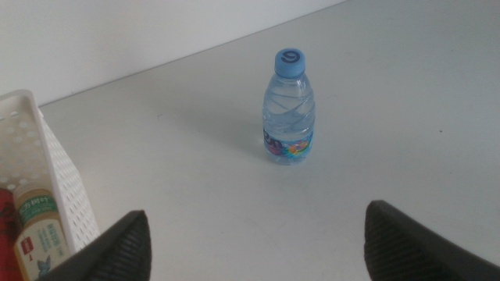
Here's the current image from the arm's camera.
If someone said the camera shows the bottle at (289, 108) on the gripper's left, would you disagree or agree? disagree
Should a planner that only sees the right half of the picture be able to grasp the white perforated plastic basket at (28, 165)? no
